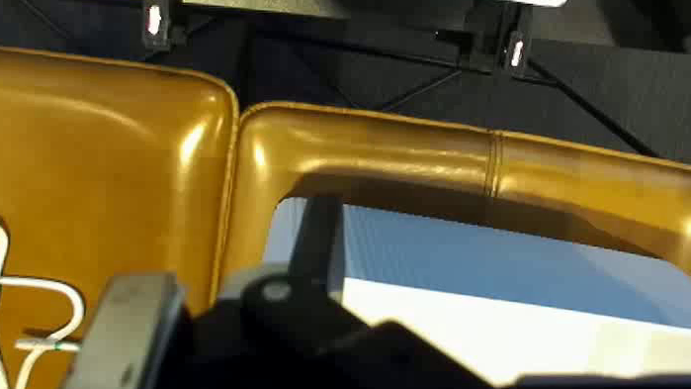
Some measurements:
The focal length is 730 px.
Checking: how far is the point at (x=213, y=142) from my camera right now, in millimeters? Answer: Maybe 561 mm.
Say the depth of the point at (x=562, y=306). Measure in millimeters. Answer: Roughly 463 mm from the viewpoint.
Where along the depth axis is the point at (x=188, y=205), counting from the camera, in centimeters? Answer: Close to 57.9 cm.
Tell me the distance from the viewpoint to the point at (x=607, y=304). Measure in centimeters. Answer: Roughly 48.6 cm from the viewpoint.
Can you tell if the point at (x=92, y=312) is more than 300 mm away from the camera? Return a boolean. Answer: true
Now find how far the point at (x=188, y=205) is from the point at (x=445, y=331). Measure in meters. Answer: About 0.235 m.
